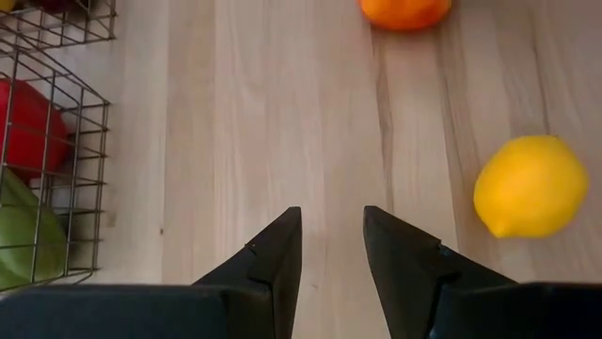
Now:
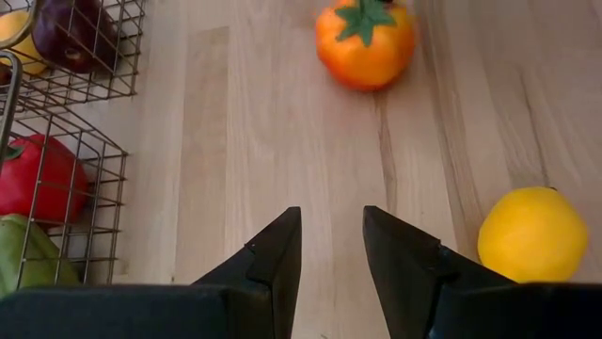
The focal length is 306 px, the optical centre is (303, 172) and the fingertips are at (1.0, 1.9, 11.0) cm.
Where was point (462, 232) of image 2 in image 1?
[458, 183]
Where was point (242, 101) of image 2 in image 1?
[231, 45]
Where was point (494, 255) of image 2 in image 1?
[490, 204]
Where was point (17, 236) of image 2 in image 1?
out of view
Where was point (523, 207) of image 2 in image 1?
[523, 156]
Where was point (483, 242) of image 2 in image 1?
[479, 192]
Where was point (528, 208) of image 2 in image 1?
[528, 157]
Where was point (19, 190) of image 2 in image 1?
out of view
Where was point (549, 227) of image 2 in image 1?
[550, 176]
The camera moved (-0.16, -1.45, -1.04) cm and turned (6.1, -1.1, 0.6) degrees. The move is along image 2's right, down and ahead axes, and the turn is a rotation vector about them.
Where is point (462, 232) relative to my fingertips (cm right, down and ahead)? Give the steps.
Match in image 1: (458, 183)
Lens distortion: small
With the camera's turn undone = (458, 183) rotated by (-6.1, 1.1, -0.6) degrees = (467, 214)
Disparity in y = 214 − 232 = -18 px
Pixels from centre = 214 − 172 = 42 px
Depth = (focal length × move down − pixels from centre × move ahead) / disparity = (306 × (-1.45) − 42 × (-1.04)) / (-18) = (-443.7 − (-43.68)) / (-18) = -400.02 / (-18) = 22.2 cm
Right of the camera ≈ 11.7 cm
Down from the camera ≈ 4.4 cm
Offset = (right, down, depth) − fingertips = (11.7, 4.4, 22.2) − (1.0, 1.9, 11.0) = (10.7, 2.5, 11.2) cm
Is that point where the fingertips would close? no
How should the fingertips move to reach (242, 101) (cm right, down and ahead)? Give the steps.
Match in image 1: (231, 45)
Lens distortion: small
With the camera's turn undone = (231, 45) rotated by (-6.1, 1.1, -0.6) degrees = (239, 83)
Disparity in y = 83 − 101 = -18 px
Pixels from centre = 83 − 172 = -89 px
Depth = (focal length × move down − pixels from centre × move ahead) / disparity = (306 × (-1.45) − (-89) × (-1.04)) / (-18) = (-443.7 − 92.56) / (-18) = -536.26 / (-18) = 29.8 cm
Right of the camera = (x − centre x) × depth / focal length = (242 − 303) × 29.8 / 306 = -5.9 cm
Down from the camera = (y − centre y) × depth / focal length = (101 − 172) × 29.8 / 306 = -6.9 cm
Offset = (right, down, depth) − fingertips = (-5.9, -6.9, 29.8) − (1.0, 1.9, 11.0) = (-6.9, -8.8, 18.8) cm
Is that point where the fingertips would close? no
